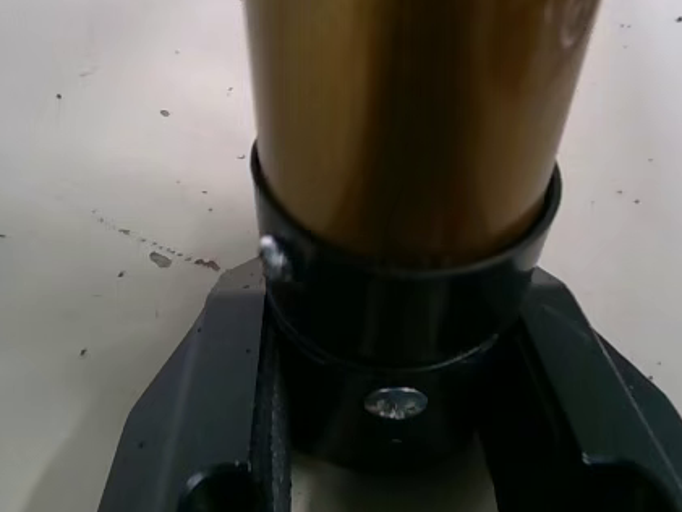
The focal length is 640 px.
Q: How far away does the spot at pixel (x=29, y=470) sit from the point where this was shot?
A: 8.5 centimeters
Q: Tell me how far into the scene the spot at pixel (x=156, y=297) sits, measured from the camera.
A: 10.3 centimeters
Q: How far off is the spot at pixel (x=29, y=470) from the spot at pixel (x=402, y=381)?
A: 5.3 centimeters
